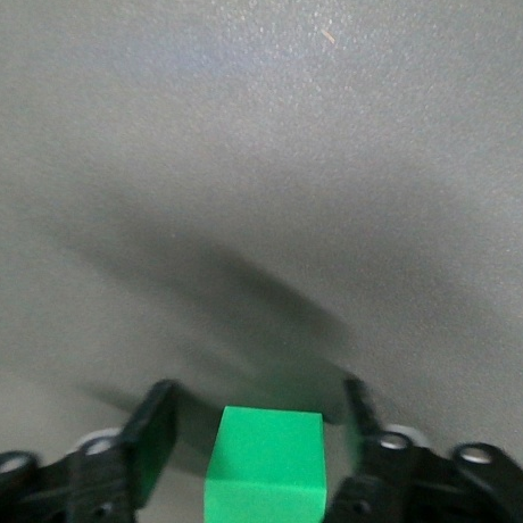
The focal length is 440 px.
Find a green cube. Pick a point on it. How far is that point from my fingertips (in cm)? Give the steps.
Where the fingertips would meet: pixel (260, 421), depth ~ 16.4 cm
Green cube: pixel (265, 476), depth ~ 12.4 cm
Ahead = object depth - fingertip depth = 12.4 - 16.4 = -4.0 cm
Right of the fingertips ~ 0.4 cm
Down from the fingertips ~ 0.0 cm
Distance = sqrt(ahead**2 + right**2 + down**2) = sqrt((-4.0)**2 + 0.4**2 + 0.0**2) = 4.0 cm
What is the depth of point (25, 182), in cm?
13.3
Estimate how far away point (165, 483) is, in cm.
16.3
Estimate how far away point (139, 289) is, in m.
0.14
